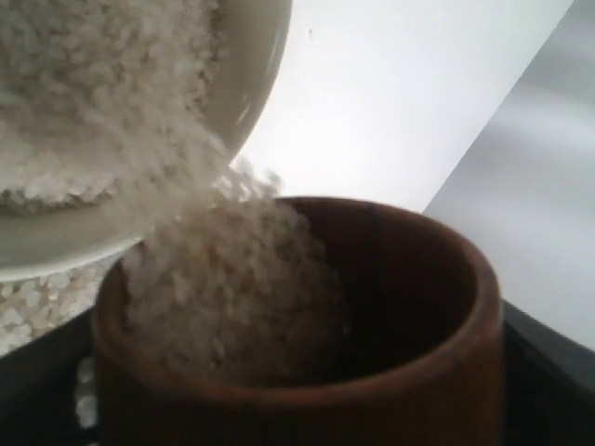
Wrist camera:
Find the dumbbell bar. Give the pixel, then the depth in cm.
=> dumbbell bar not visible
Give a pixel on the wooden cup, and its distance along the optical axis in cm.
=> (437, 307), 11 cm
Give the depth of the spot at pixel (543, 85) relative to the camera. Use cm. Roughly is fine.
=> 65
How far does the spot at pixel (116, 413) lie from the point of view of this shot, in cm? Roughly is fine.
=> 7
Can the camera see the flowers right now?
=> no
